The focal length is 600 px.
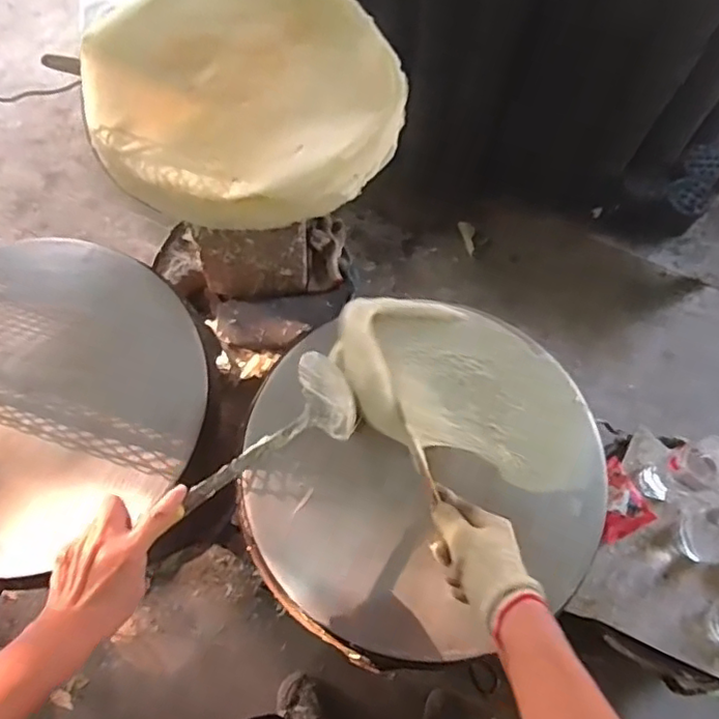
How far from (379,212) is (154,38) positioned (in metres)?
1.02

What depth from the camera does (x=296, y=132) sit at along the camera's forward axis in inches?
30.13

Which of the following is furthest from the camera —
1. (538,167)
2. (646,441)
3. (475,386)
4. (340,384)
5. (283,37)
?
(538,167)

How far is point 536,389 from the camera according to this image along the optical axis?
2.279 feet

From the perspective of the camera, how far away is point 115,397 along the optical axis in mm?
683

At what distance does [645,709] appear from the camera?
147.1 centimetres

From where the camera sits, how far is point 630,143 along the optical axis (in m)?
1.44

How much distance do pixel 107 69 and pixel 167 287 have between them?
281 mm

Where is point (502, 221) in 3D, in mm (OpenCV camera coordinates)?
(371, -354, 1632)

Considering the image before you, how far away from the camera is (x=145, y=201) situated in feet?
2.37

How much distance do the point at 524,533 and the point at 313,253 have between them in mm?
665

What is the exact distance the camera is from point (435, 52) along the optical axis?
1315 mm

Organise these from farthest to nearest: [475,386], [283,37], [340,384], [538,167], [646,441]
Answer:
[538,167] → [646,441] → [283,37] → [475,386] → [340,384]

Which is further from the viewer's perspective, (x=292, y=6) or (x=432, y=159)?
(x=432, y=159)

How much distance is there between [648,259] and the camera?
1594 mm

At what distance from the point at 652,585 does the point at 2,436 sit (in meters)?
0.92

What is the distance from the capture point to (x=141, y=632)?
1342mm

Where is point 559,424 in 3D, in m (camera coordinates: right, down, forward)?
(0.220, 0.074, 0.673)

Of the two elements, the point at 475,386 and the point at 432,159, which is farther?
the point at 432,159

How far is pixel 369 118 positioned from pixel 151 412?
44.4 cm

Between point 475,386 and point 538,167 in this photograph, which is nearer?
point 475,386

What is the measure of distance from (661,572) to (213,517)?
72.5 cm

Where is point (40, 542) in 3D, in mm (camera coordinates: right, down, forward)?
(-344, 198, 623)
